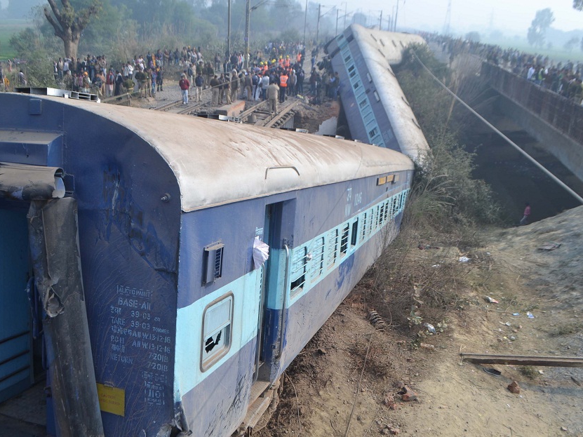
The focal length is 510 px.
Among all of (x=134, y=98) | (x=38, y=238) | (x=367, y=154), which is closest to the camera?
(x=38, y=238)

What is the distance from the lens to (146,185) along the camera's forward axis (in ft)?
11.0

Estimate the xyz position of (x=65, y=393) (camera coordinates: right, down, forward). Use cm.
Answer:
(-147, 115, 333)

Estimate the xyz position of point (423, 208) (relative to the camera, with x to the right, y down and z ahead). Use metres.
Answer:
(3.56, -0.26, 13.77)

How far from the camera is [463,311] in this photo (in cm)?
987

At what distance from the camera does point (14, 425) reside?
3.93 m

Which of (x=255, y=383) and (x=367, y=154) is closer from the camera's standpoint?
(x=255, y=383)

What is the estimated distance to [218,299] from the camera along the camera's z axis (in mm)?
3879

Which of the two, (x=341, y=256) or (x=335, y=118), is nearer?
(x=341, y=256)

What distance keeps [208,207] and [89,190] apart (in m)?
0.80

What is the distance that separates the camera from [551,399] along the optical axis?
7.18m

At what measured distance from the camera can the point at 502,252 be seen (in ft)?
45.1

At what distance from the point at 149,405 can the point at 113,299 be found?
2.47 ft

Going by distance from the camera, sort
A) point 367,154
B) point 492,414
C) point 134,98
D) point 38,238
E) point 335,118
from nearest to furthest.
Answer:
point 38,238 → point 492,414 → point 367,154 → point 134,98 → point 335,118

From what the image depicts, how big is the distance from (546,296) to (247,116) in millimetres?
13587

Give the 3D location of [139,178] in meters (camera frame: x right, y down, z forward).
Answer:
(-1.00, -0.26, 3.36)

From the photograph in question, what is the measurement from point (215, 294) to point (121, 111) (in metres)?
1.55

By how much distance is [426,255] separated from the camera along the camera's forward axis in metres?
11.9

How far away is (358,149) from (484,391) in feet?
14.1

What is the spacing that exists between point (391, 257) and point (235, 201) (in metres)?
6.70

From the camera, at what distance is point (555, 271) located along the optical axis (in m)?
11.6

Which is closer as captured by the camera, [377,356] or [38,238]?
[38,238]

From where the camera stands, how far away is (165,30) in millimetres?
57783
